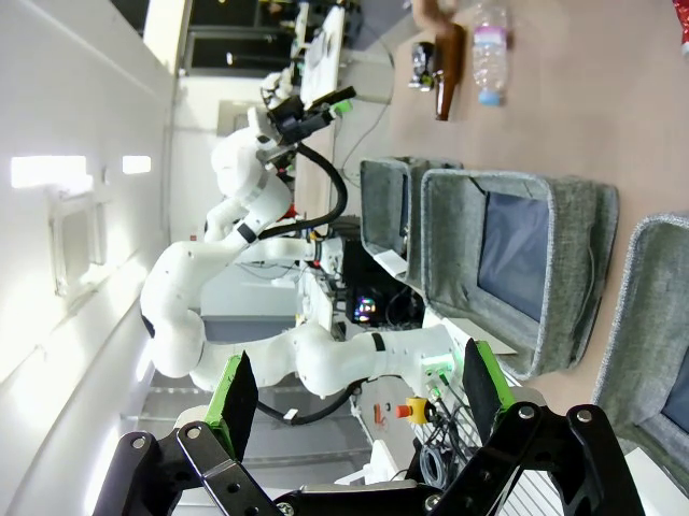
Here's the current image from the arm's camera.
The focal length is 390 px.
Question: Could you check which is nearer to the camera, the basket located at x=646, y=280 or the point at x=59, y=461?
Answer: The basket located at x=646, y=280 is nearer.

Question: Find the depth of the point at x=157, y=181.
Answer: I'd say 4.64 m.

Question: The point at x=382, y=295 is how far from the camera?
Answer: Estimated at 2.43 m.

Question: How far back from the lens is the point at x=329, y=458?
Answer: Close to 3.75 m.

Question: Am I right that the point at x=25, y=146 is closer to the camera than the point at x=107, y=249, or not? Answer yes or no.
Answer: yes

